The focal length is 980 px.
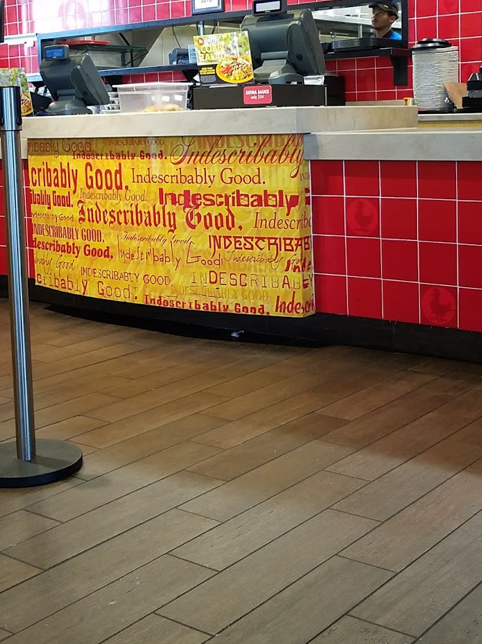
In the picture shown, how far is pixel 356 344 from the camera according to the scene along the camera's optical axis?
4190mm

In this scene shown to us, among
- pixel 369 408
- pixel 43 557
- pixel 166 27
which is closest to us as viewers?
pixel 43 557

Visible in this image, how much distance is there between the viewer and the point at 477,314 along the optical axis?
149 inches

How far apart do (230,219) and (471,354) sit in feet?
3.95

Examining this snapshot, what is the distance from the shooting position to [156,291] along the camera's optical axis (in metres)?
4.66

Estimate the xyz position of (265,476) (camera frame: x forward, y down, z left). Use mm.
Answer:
(2762, 428, -69)

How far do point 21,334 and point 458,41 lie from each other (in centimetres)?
502

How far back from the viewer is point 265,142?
415 cm

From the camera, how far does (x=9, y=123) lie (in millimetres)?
2664

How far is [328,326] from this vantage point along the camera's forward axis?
14.0 feet

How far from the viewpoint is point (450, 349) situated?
12.8ft

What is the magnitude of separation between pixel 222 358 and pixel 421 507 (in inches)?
68.7

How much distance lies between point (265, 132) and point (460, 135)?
0.85 metres

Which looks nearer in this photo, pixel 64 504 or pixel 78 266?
pixel 64 504

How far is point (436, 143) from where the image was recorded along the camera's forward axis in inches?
148

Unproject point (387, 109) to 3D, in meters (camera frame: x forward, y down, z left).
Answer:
(4.44, -0.97, -0.67)

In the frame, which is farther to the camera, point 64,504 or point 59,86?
point 59,86

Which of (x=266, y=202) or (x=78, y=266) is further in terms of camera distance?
(x=78, y=266)

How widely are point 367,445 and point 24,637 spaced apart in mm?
1326

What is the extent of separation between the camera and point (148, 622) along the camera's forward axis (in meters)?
2.00

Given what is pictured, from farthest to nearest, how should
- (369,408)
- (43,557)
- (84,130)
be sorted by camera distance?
1. (84,130)
2. (369,408)
3. (43,557)

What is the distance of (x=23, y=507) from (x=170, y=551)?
512mm

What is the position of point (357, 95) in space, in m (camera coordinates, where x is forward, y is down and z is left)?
(7.50, -1.76, -0.91)
